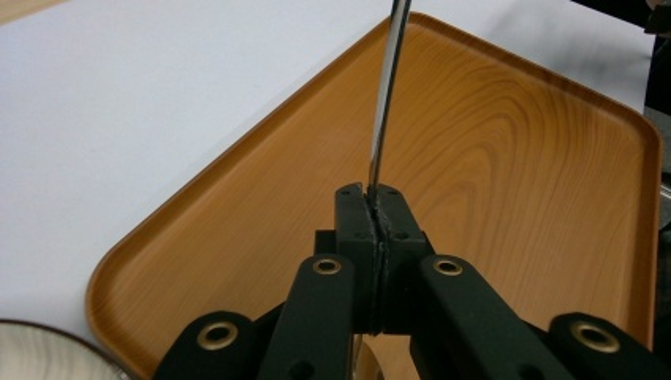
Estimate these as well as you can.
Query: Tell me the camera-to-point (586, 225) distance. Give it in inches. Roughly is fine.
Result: 10 inches
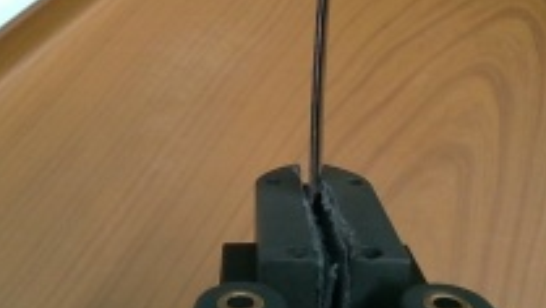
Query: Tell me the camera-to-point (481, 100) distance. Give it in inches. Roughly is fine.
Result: 9 inches
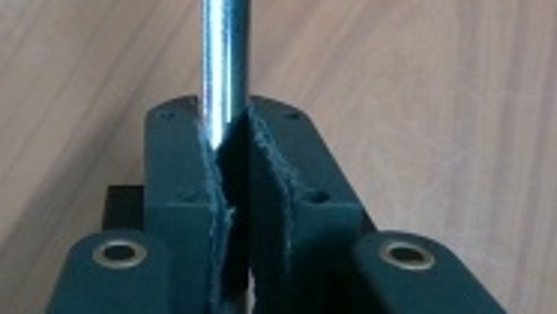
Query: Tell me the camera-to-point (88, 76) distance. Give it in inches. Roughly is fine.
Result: 5 inches
